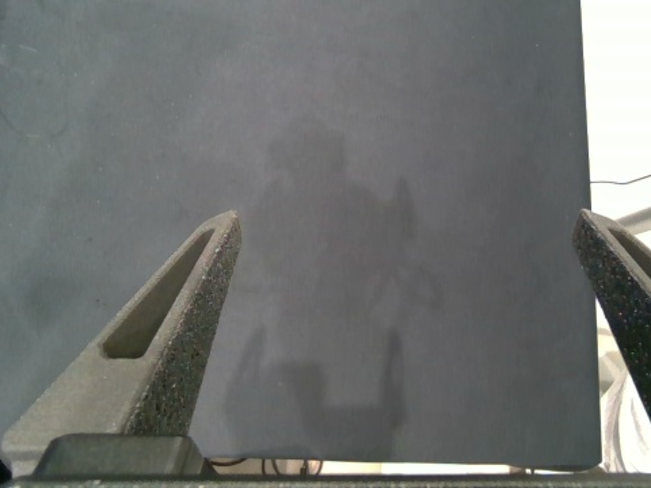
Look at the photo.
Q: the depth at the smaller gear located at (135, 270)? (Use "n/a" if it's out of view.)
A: n/a
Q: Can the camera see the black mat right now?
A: Yes.
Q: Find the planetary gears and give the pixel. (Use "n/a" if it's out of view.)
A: n/a
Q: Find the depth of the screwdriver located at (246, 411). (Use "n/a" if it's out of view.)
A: n/a
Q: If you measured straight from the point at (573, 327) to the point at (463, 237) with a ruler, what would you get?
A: About 12 cm.
